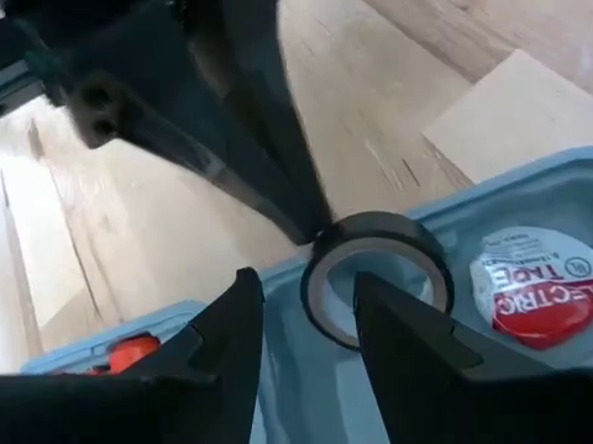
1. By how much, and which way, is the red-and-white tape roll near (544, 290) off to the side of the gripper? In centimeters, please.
Best guess: 6.0 centimeters to the right.
